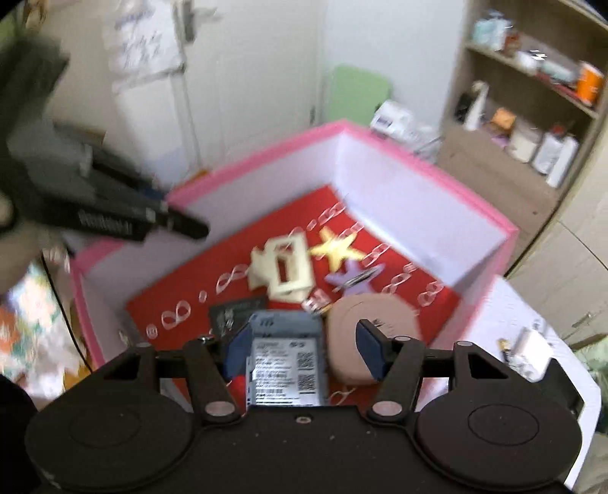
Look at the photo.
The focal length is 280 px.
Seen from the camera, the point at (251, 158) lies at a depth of 0.230 m.
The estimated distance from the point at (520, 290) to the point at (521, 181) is 0.427 m.
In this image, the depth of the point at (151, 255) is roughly 0.212 m.
